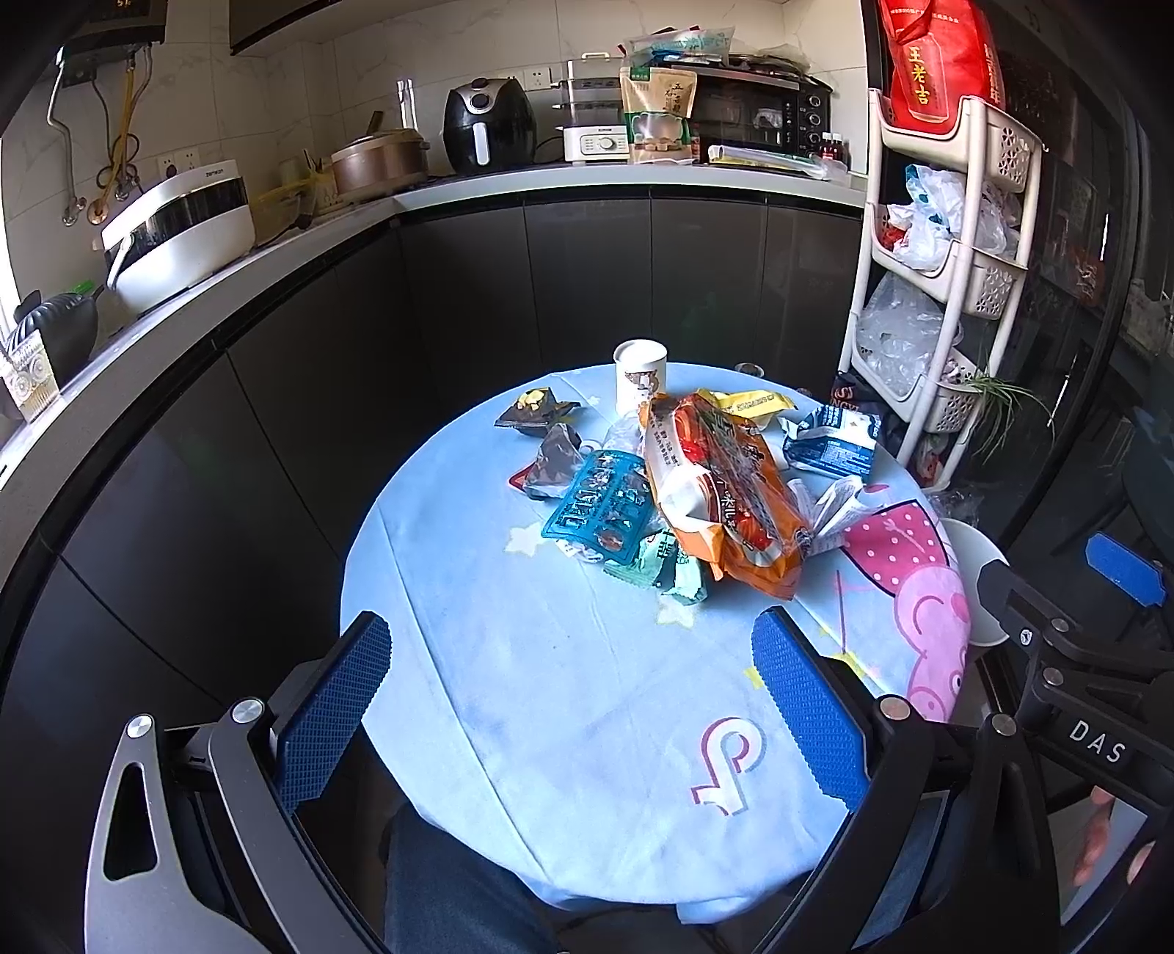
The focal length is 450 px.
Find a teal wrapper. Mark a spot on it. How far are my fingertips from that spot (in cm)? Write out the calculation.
Where the fingertips would meet: at (574, 610), depth ≈ 13.1 cm
Teal wrapper: at (595, 507), depth ≈ 32.1 cm
Ahead = object depth - fingertip depth = 32.1 - 13.1 = 19.0 cm
Right of the fingertips ≈ 1.5 cm
Down from the fingertips ≈ -2.4 cm
Distance = √(ahead² + right² + down²) = √(19.0² + 1.5² + (-2.4)²) = 19.2 cm
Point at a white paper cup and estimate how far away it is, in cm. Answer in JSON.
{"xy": [640, 375], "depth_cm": 42.2}
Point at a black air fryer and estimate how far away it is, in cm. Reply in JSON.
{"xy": [489, 125], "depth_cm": 87.4}
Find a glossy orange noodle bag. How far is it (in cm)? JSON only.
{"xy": [727, 492], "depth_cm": 26.8}
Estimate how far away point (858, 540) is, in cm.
33.8
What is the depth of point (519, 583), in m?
0.342
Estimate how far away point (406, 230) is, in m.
0.930
